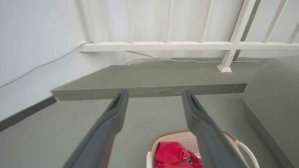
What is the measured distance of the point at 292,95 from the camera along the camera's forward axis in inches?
15.56

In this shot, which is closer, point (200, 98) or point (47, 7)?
point (47, 7)

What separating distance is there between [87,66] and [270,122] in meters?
0.88

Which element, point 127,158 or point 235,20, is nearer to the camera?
point 127,158

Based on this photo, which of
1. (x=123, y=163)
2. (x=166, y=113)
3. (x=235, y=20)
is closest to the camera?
(x=123, y=163)

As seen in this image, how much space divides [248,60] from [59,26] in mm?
1212

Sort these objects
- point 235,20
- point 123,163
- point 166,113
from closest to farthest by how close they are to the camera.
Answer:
point 123,163 → point 166,113 → point 235,20

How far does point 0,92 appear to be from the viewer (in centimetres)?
52.5

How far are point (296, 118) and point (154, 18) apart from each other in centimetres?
83.7

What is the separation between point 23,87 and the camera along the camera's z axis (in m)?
0.58

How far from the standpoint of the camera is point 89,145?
0.06 meters

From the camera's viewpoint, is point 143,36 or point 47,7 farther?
point 143,36

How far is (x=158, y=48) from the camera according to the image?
733 millimetres

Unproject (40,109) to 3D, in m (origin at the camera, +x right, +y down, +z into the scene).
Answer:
(-0.555, 0.131, 0.676)

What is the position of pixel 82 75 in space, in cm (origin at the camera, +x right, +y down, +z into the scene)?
(-38.6, -5.1, 78.3)

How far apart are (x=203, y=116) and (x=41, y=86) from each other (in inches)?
30.94

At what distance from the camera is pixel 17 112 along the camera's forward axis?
0.60m

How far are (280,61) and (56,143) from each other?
3.013 ft

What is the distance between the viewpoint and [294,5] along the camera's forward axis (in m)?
0.78

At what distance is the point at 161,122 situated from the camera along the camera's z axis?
2.076 feet

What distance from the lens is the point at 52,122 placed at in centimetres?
62.1

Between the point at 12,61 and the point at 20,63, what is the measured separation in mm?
27

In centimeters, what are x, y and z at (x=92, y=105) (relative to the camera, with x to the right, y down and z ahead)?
(-30.2, 11.2, 71.5)
